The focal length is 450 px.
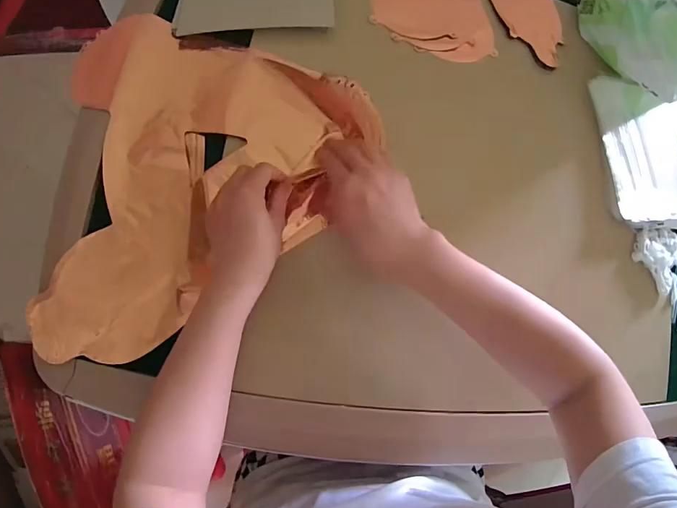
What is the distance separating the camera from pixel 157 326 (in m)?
0.410

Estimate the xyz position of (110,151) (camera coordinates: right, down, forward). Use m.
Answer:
(-0.251, -0.110, 0.433)

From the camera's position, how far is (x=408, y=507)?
0.373 meters

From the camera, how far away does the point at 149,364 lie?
422 millimetres

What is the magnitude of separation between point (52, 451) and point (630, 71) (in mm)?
903

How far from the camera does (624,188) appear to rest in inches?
19.02

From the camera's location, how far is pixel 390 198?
0.384 metres

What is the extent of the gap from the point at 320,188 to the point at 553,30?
0.428m

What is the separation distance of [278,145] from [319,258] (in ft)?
0.412

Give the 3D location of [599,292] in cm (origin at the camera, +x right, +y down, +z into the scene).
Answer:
(31.6, 5.1, 47.3)

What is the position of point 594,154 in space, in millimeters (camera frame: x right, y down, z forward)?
(332, -125, 497)

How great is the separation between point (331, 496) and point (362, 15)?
0.563 metres

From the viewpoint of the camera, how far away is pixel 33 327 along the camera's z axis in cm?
37.7

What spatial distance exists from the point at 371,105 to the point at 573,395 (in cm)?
35.6

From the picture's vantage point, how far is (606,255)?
0.481 m

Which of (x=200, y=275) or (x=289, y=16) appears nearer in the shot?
(x=200, y=275)

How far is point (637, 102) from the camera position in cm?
52.4

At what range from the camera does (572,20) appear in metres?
0.551

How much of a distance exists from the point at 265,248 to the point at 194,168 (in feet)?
0.460
